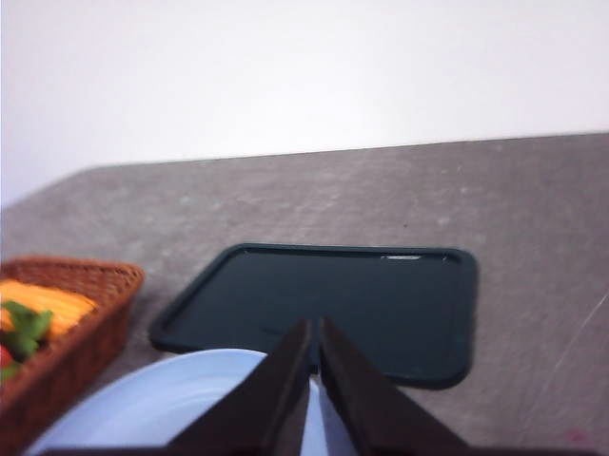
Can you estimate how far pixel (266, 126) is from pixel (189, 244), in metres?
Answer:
about 0.347 metres
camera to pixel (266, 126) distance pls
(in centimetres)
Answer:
about 80.3 centimetres
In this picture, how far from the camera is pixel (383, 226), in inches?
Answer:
about 18.9 inches
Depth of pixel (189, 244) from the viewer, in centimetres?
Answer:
about 53.4 centimetres
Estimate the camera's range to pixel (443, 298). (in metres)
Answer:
about 0.345 metres
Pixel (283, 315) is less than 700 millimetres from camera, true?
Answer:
yes
